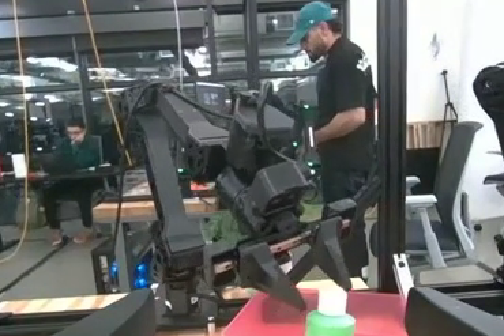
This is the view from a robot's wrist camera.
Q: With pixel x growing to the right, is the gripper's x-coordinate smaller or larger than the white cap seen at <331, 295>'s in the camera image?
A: smaller
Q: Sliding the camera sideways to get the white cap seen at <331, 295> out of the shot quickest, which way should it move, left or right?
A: left
